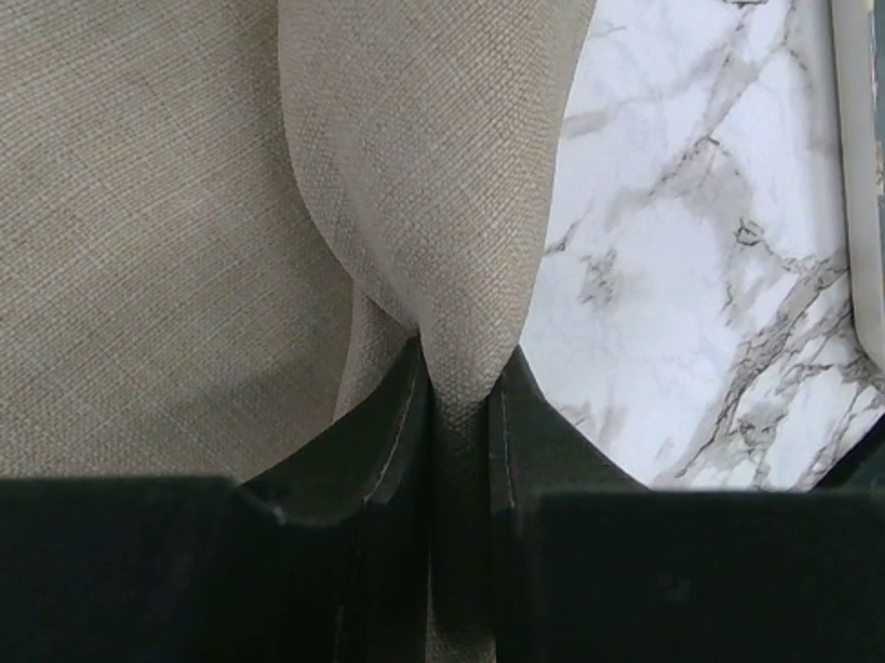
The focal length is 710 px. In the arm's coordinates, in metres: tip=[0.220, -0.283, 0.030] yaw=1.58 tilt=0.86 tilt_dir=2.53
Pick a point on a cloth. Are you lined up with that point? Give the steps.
Cloth: pixel (184, 131)
Spot straight below the gripper: (427, 335)
Error right in the picture ≈ -0.049 m
Error up in the picture ≈ 0.046 m
Picture right, in the arm's axes = (cos(yaw), sin(yaw)) = (cos(1.58), sin(1.58)) = (-0.009, 1.000)
Picture up, in the arm's axes = (-sin(yaw), cos(yaw)) = (-1.000, -0.009)
Move = error right * picture right + error up * picture up = -0.049 * (-0.009, 1.000) + 0.046 * (-1.000, -0.009) = (-0.046, -0.049) m
Goal = tip + move = (0.220, -0.283) + (-0.046, -0.049) = (0.174, -0.332) m
Length of the move = sqrt((-0.046)^2 + (-0.049)^2) = 0.067 m
Lined up (within 0.02 m)? 0.067 >= 0.02, so no
